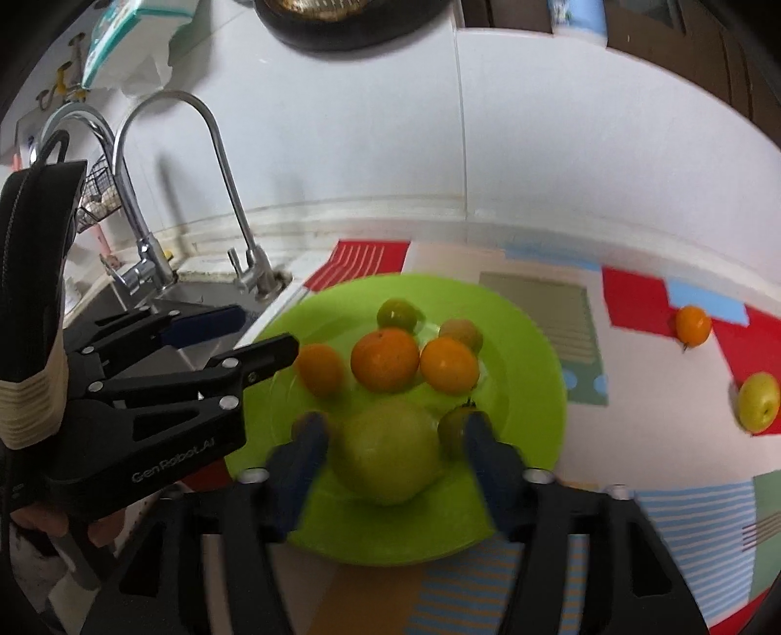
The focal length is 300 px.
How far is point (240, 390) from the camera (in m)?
0.105
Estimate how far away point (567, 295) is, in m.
0.246
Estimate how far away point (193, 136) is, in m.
0.307
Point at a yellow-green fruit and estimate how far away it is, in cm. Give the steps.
Position in the image: (462, 331)
Edges: (443, 322), (483, 342)
Size in pixels = sqrt((483 - 443)^2 + (342 - 322)^2) = 45 px
Actual size ≈ 3.1 cm
Distance from the camera = focal length * actual size / size in pixels = 300 * 3.1 / 45 = 20.7 cm
